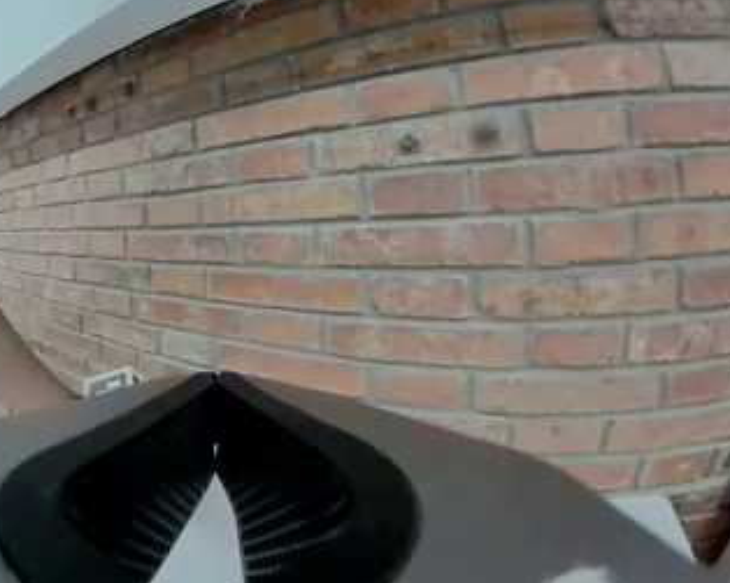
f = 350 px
The photo places point x=505, y=444 at a depth of 445 mm.
The Euclidean distance from point x=201, y=205 to point x=226, y=310 measures 160 mm.
The depth of point x=424, y=221 is 398 mm.
